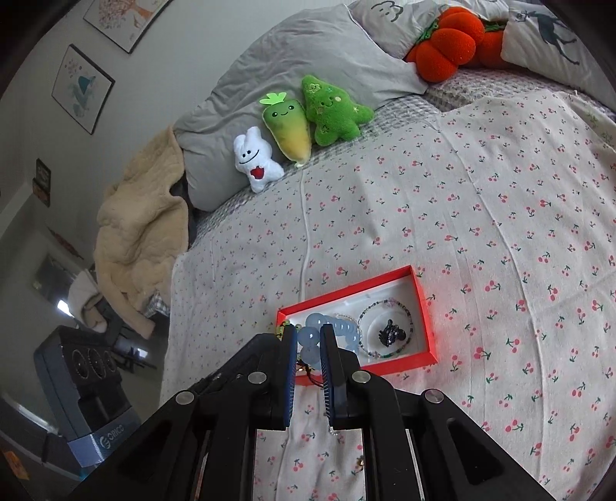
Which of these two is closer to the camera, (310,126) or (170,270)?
(310,126)

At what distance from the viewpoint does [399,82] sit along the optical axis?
482 millimetres

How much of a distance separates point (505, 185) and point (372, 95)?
18.01 inches

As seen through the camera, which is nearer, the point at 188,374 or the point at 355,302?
the point at 355,302

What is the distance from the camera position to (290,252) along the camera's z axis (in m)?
0.44

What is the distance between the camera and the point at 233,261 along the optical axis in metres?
0.53

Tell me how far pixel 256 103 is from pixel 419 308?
0.73 meters

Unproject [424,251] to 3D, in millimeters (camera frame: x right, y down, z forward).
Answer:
(143, -25, 273)

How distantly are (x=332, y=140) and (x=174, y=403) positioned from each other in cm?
61.7

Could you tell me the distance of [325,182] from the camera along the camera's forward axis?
1.409ft

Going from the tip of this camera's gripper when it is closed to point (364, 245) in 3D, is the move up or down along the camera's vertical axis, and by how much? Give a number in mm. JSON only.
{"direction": "up", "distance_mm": 75}

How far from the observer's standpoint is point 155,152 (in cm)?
87.1

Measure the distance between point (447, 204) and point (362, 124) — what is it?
0.36 meters

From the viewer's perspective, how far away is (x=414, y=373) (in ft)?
0.71

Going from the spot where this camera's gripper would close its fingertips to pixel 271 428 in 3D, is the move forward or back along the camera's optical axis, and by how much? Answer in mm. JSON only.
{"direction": "back", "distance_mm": 65}

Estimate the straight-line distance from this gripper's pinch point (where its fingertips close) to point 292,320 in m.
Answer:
0.18

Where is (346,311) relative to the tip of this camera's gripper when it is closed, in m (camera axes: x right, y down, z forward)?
(0.041, 0.010, 0.140)

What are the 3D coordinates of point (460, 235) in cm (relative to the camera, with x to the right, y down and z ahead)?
(19.2, -4.6, 25.7)

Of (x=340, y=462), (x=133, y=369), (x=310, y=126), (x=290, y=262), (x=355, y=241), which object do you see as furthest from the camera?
(x=133, y=369)

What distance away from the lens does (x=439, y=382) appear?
0.19 metres

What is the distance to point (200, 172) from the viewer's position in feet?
2.40

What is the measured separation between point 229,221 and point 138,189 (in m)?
0.77

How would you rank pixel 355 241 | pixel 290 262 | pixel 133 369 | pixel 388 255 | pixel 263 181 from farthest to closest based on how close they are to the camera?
pixel 133 369 > pixel 263 181 > pixel 290 262 > pixel 355 241 > pixel 388 255

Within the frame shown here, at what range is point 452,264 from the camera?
0.24 meters

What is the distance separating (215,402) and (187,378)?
0.48 metres

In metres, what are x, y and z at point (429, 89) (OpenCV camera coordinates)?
(0.359, -0.546, 0.489)

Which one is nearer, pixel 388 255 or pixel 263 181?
pixel 388 255
